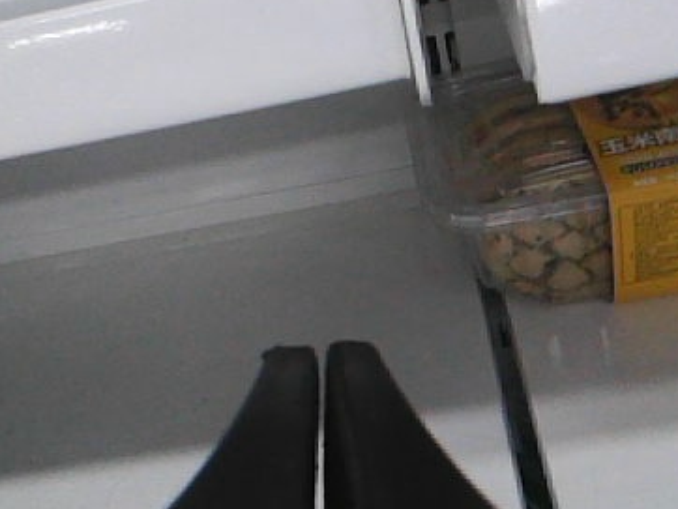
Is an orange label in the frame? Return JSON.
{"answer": true}
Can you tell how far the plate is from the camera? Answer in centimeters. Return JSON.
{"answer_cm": null}
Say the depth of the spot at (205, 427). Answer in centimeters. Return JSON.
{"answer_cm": 50.1}
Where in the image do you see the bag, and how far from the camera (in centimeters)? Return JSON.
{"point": null, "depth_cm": null}
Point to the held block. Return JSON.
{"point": null}
